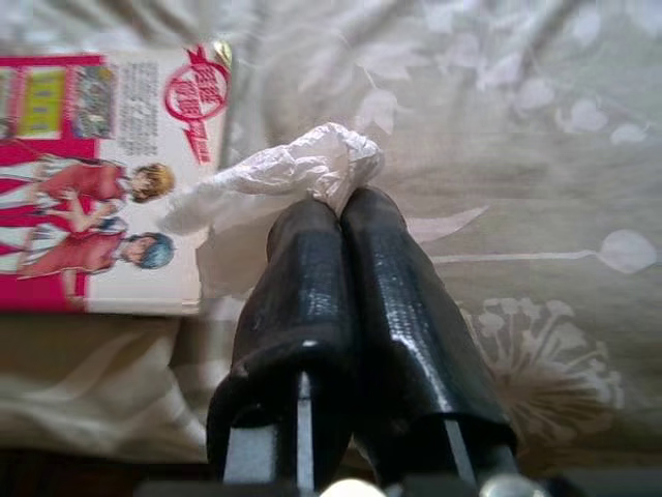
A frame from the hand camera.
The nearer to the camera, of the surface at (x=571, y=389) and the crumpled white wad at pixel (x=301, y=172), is the crumpled white wad at pixel (x=301, y=172).
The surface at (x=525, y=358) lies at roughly 18 centimetres from the camera.
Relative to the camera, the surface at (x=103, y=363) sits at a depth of 20 centimetres.
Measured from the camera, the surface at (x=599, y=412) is 18 centimetres away.
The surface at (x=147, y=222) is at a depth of 20 centimetres.
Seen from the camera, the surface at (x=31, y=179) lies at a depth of 21 centimetres.
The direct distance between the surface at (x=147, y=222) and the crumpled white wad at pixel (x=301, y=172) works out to 13 centimetres.
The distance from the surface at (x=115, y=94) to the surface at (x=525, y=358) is 25 centimetres.
